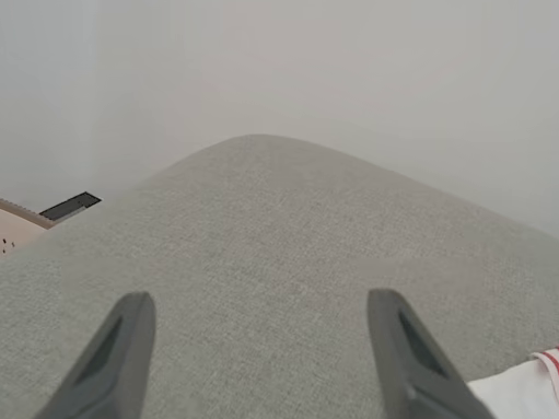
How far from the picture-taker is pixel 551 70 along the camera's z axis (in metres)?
0.554

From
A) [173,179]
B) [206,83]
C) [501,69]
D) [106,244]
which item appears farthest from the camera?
[206,83]

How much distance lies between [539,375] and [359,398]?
0.094 metres

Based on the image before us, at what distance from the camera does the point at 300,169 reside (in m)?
0.447

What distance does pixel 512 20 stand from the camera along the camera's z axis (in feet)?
1.798

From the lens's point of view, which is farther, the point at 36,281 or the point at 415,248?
the point at 415,248

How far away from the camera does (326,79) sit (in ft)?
2.153

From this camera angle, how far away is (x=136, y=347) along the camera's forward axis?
89 mm

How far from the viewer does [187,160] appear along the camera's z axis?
43.7 cm

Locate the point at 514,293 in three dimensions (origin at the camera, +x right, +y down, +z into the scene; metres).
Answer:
(0.148, 0.053, 0.341)

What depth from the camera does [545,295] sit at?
344 millimetres

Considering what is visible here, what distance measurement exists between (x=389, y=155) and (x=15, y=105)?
49.4cm

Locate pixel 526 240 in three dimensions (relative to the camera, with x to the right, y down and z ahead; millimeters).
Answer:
(185, 23, 406)

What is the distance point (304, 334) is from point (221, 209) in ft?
0.404

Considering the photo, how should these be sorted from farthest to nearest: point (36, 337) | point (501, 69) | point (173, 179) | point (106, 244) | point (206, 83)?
point (206, 83) > point (501, 69) > point (173, 179) > point (106, 244) > point (36, 337)

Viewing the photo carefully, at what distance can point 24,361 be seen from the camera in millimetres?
244

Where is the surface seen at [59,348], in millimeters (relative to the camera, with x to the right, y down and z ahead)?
(-104, 66, 251)

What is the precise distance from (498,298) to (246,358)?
168 mm

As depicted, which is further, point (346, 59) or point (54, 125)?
point (54, 125)

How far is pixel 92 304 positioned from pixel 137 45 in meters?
0.555

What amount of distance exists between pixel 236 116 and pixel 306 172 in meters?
0.318

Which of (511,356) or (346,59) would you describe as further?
(346,59)

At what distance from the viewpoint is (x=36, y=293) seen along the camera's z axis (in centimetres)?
27.9
